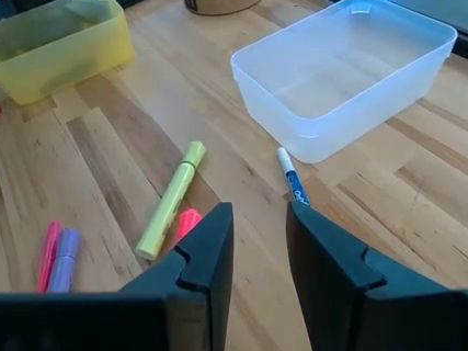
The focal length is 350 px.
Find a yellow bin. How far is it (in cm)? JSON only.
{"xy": [60, 43], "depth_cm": 43.5}
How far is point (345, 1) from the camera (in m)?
0.386
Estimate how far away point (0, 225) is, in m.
0.340
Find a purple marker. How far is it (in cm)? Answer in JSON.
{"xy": [70, 238], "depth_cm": 30.1}
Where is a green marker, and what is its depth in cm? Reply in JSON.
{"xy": [148, 248], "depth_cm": 28.2}
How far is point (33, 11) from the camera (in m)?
0.507
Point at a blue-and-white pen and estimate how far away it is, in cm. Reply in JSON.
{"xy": [294, 185], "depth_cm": 30.8}
